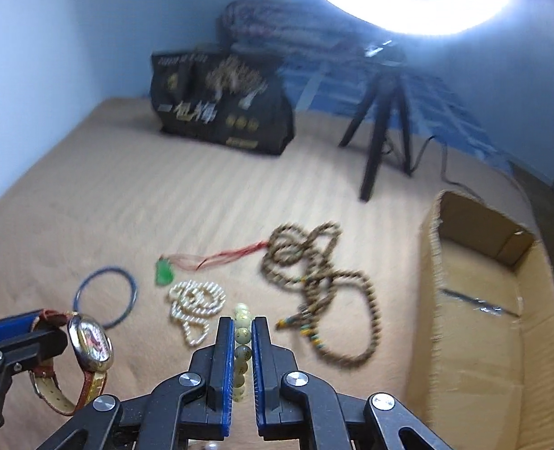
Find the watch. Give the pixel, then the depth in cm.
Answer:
(92, 342), 9.7 cm

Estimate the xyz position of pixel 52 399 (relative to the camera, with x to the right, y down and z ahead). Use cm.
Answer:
(-12.6, 9.7, 9.5)

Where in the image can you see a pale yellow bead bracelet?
(241, 337)

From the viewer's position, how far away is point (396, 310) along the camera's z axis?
232 mm

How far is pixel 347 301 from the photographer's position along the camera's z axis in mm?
237

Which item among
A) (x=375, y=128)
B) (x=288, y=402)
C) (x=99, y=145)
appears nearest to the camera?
(x=288, y=402)

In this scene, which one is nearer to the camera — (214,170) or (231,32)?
(214,170)

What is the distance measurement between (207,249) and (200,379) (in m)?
0.206

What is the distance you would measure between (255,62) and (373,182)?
217 millimetres

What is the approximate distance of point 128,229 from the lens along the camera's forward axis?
284 millimetres

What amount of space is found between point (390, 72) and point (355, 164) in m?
0.152

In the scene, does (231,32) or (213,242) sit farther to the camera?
(231,32)

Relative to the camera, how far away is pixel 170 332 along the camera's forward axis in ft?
0.676

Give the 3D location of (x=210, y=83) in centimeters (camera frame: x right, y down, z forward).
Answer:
(-9.0, -21.0, 36.2)

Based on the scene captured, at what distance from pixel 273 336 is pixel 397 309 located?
0.388 feet

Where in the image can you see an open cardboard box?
[488,328]

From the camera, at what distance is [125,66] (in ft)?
1.886

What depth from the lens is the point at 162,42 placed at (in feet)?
2.197

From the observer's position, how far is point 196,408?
0.063 metres

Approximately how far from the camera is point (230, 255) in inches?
10.50
